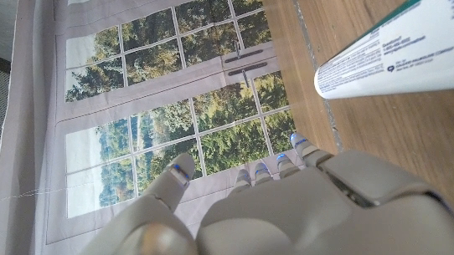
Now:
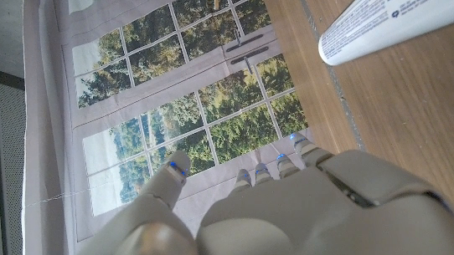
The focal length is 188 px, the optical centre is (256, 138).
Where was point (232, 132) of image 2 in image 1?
[223, 144]
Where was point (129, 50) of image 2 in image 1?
[126, 49]
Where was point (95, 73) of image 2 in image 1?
[88, 68]
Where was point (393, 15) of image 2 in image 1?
[388, 69]
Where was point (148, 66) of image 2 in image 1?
[144, 67]
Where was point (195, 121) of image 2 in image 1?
[186, 129]
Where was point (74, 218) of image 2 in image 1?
[45, 218]
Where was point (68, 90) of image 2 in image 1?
[56, 82]
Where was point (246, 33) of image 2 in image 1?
[246, 46]
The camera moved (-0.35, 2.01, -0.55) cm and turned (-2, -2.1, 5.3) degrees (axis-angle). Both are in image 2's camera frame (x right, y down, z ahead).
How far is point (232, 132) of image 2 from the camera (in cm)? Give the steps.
Same point in image 1: (223, 144)
Lens distortion: small
Without the rotation = (223, 144) rotated by (2, 2.1, -5.3) degrees = (230, 140)
Parallax in y = 140 - 132 = 8 px, too small to triangulate
Estimated depth ~ 55.3 cm
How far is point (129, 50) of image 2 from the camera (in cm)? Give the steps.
Same point in image 1: (126, 49)
Lens distortion: small, but non-square pixels can throw off triangulation
Estimated depth ~ 64.9 cm
